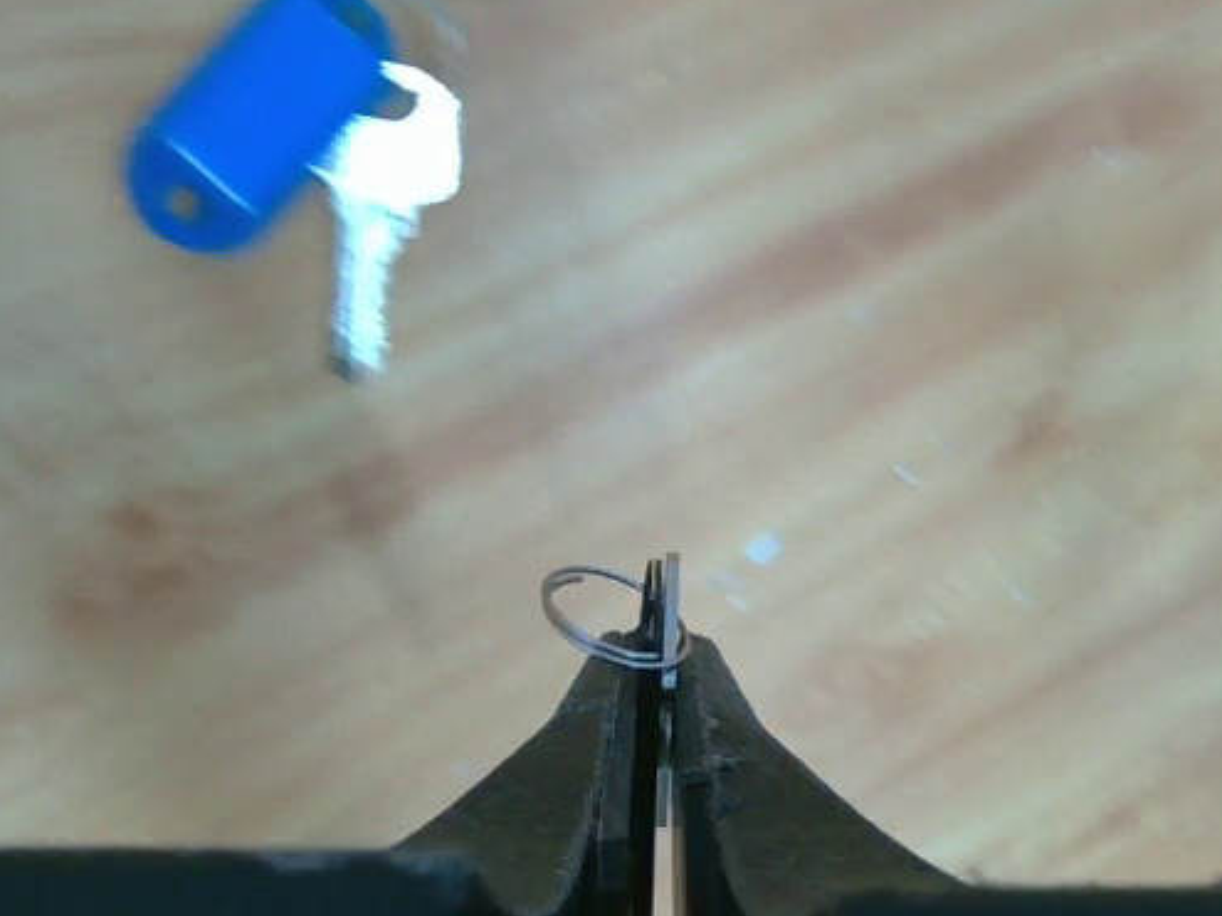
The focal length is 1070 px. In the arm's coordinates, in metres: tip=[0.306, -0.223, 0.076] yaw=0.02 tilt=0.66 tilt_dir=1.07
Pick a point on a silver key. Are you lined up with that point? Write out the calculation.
Silver key: at (388, 169)
Where the gripper would land, going straight down: (526, 508)
Offset right in the picture ≈ -0.024 m
Offset up in the picture ≈ 0.064 m
Picture right, in the arm's axes = (cos(yaw), sin(yaw)) = (cos(0.02), sin(0.02)) = (1.000, 0.020)
Picture up, in the arm's axes = (-sin(yaw), cos(yaw)) = (-0.020, 1.000)
Move = offset right × picture right + offset up × picture up = -0.024 × (1.000, 0.020) + 0.064 × (-0.020, 1.000) = (-0.025, 0.064) m
New position = tip + move = (0.306, -0.223) + (-0.025, 0.064) = (0.281, -0.159) m
Distance to move = √((-0.025)² + 0.064²) = 0.069 m
Lined up (within 0.02 m)? 0.069 ≥ 0.02, so no
